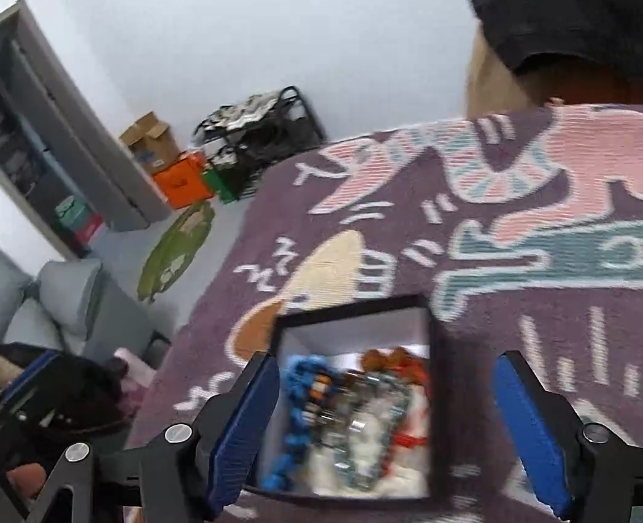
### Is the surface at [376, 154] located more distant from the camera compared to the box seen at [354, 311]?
Yes

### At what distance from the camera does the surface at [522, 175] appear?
304 millimeters

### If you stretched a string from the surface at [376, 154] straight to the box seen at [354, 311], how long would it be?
231 millimeters

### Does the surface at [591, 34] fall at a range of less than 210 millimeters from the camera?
No

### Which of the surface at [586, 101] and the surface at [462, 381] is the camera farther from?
The surface at [586, 101]

